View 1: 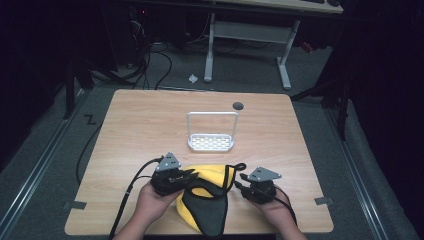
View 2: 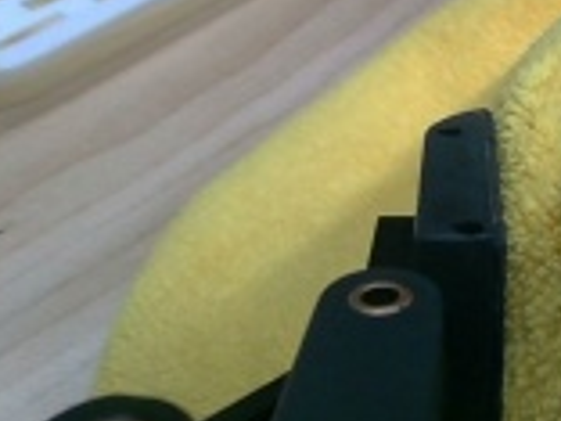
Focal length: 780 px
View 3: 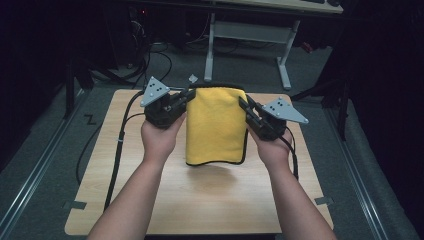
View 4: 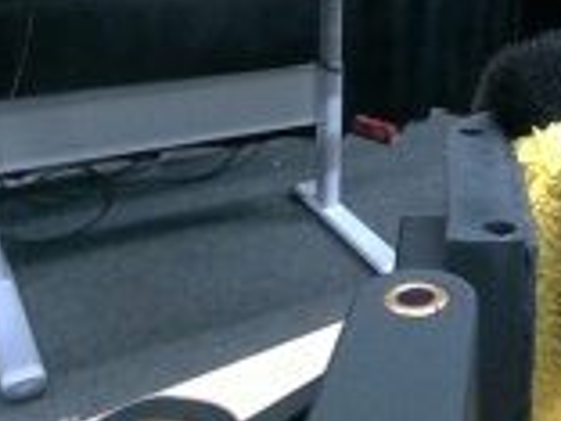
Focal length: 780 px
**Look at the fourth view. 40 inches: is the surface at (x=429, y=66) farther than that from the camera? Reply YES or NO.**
YES

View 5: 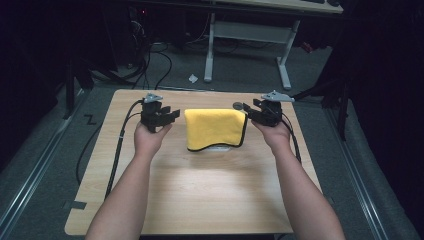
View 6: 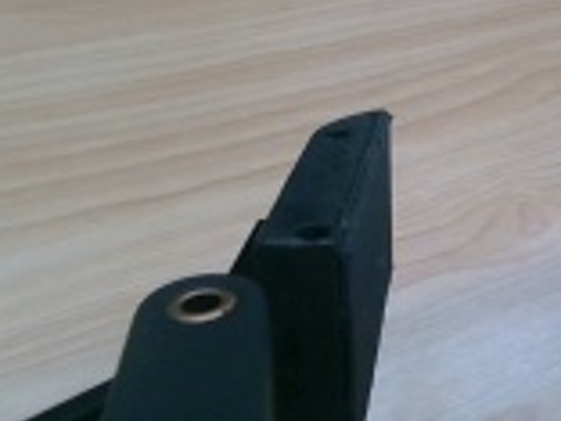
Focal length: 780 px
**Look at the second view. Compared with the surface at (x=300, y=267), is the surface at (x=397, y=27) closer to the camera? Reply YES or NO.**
NO

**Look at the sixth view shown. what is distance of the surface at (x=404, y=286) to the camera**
About 9.8 inches

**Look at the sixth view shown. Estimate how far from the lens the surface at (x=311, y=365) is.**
About 3.1 inches

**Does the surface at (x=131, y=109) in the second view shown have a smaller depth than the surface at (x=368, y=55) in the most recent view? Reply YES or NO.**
YES

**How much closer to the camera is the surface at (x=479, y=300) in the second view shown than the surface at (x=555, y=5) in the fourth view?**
54.5 inches

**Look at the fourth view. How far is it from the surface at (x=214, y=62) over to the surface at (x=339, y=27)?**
About 16.6 inches

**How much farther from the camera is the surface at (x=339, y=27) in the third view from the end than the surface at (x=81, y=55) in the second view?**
61.2 inches

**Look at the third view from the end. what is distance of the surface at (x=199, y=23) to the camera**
About 79.5 inches

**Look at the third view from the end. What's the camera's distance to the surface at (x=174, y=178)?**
About 84.8 inches

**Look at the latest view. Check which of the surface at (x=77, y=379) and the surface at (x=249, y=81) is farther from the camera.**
The surface at (x=249, y=81)

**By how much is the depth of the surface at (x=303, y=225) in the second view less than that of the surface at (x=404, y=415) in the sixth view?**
2.0 inches

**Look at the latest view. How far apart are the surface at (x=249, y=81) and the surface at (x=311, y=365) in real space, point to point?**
About 9.0 inches

